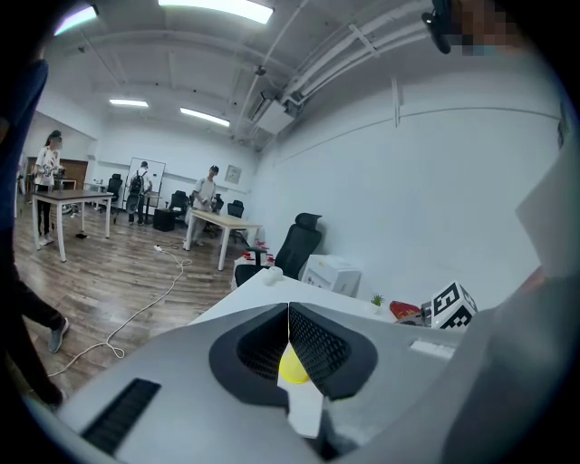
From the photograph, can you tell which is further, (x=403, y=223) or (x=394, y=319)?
(x=403, y=223)

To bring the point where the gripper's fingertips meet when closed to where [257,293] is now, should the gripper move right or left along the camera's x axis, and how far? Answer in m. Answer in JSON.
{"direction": "left", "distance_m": 0.127}

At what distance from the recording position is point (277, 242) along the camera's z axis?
2.20 meters

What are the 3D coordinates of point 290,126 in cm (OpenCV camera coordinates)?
(3.4, -253.6, 272.9)

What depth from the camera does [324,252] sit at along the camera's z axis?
1326mm

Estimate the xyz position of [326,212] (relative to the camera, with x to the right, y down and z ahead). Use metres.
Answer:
(0.393, -0.232, 1.395)

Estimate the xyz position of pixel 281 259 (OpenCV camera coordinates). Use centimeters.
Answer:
(-8.2, 27.0, 147.1)

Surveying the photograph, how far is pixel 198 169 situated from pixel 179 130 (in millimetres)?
1472

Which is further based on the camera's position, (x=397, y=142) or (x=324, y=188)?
(x=324, y=188)

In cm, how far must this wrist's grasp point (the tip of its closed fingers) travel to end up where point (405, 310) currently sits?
75.2

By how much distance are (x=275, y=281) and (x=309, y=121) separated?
2.65m

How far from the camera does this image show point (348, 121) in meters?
1.26

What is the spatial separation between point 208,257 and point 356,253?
2356 mm

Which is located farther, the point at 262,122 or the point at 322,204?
the point at 262,122

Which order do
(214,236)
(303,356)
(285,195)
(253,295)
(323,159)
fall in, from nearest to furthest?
(303,356) → (253,295) → (323,159) → (285,195) → (214,236)

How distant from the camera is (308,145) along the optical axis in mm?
1910

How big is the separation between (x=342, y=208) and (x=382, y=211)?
1.289ft

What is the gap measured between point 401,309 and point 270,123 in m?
3.41

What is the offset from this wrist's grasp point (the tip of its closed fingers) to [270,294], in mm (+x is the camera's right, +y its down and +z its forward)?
(-81, 182, 407)

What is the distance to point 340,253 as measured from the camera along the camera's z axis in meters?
1.17

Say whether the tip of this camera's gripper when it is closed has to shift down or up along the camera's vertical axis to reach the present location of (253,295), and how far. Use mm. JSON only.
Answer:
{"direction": "down", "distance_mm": 171}

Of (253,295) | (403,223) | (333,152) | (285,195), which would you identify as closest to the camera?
(253,295)

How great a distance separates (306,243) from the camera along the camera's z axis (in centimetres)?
125.9

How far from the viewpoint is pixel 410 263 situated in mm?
682

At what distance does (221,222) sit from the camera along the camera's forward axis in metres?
1.90

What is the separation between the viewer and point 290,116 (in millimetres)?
2054

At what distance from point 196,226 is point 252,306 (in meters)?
2.83
